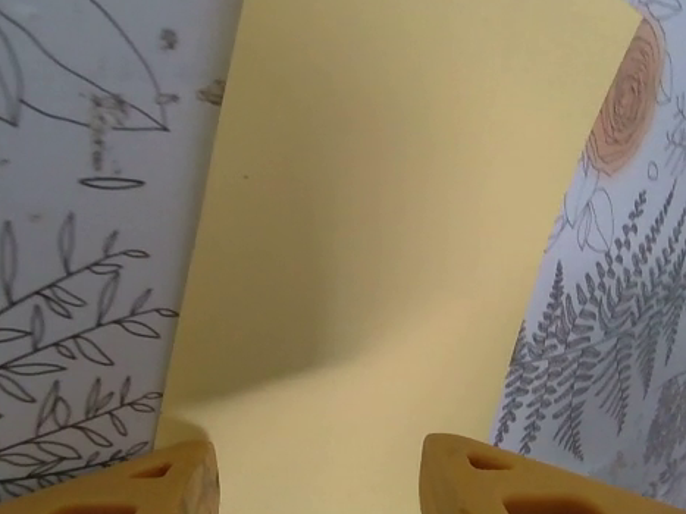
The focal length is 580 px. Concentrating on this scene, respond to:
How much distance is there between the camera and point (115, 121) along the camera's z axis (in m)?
0.067

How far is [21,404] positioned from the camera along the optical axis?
0.228 feet

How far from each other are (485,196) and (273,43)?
6.1 cm

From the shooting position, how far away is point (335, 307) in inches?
4.02

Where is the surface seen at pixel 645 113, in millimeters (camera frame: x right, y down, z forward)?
(82, -39, 161)

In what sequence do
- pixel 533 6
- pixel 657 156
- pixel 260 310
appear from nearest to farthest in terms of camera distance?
pixel 260 310, pixel 533 6, pixel 657 156

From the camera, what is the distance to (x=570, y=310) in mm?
168

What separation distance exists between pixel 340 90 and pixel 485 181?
4.5 cm

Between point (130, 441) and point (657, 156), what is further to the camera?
point (657, 156)

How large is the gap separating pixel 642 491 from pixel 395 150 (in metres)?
0.258

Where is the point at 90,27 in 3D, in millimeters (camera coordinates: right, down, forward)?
(-28, -26, 62)

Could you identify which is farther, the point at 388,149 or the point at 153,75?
the point at 388,149

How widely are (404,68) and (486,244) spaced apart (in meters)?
0.048

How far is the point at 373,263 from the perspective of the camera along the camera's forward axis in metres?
0.105

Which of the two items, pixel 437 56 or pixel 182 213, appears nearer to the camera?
pixel 182 213

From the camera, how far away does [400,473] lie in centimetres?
13.3

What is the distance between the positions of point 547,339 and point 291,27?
0.388 ft

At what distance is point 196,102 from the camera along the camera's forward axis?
0.073 m

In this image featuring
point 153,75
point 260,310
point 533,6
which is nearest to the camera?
point 153,75

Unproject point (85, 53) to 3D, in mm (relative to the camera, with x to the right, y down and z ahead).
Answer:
(-29, -23, 63)

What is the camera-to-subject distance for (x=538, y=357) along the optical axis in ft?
0.534

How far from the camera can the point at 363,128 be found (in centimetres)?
9.4

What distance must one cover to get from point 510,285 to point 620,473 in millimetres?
157
